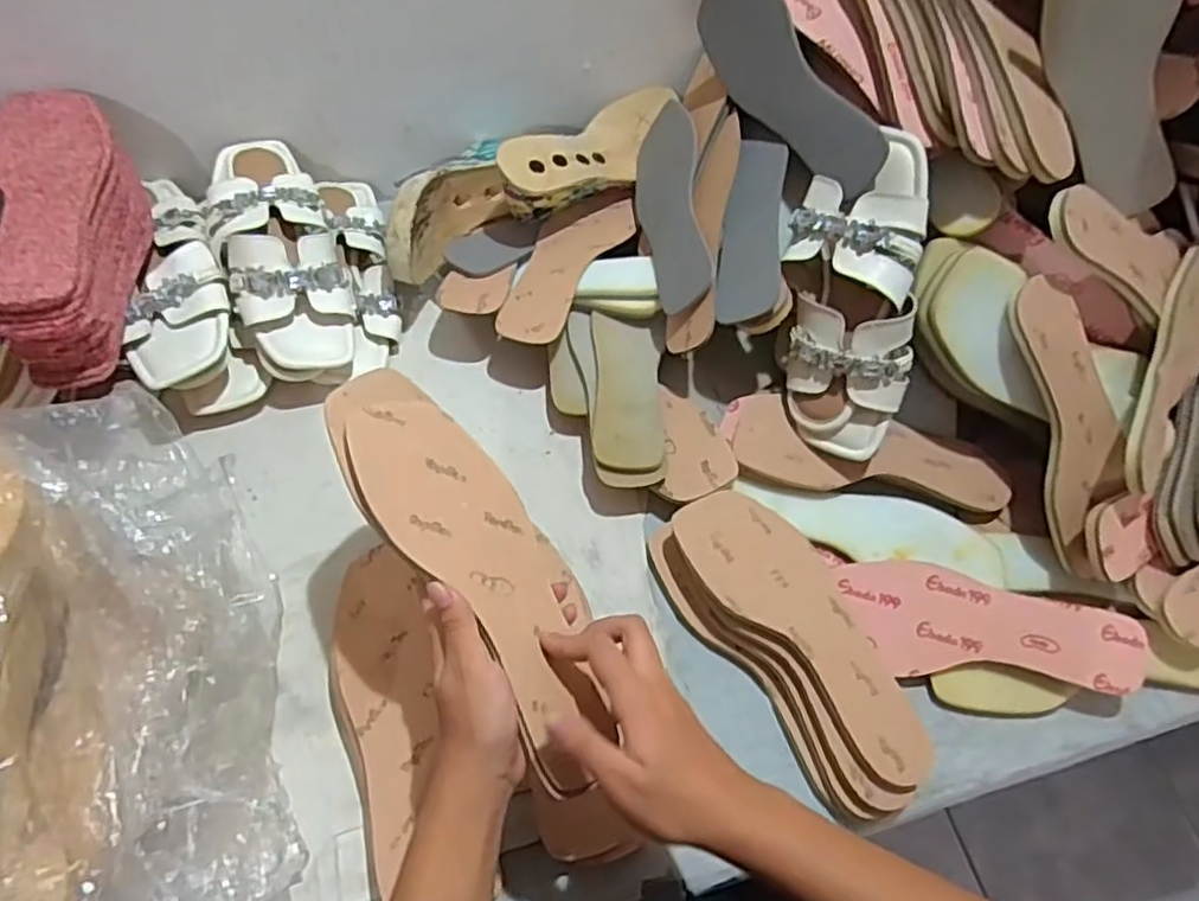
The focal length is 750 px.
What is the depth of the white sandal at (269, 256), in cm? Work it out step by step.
Edge pixels: (240, 143), (324, 383)
Actual span ≈ 22.4 cm
Span in pixels = √((324 − 240)² + (383 − 143)²) = 254 px
Distance = focal length × actual span / span in pixels = 750 × 22.4 / 254 = 66.1 cm
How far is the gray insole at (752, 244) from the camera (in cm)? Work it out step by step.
Edge pixels: (764, 141), (744, 323)
Actual span ≈ 15.0 cm
Span in pixels = √((764 − 744)² + (323 − 141)²) = 183 px
Distance = focal length × actual span / span in pixels = 750 × 15.0 / 183 = 61.5 cm
